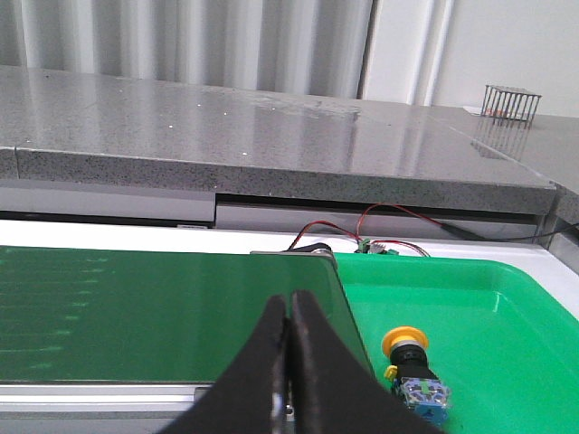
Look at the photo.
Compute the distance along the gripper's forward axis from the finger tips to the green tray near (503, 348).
Approx. 228 mm
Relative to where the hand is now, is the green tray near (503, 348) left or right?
Right
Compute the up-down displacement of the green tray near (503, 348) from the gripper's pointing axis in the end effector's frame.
187 mm down
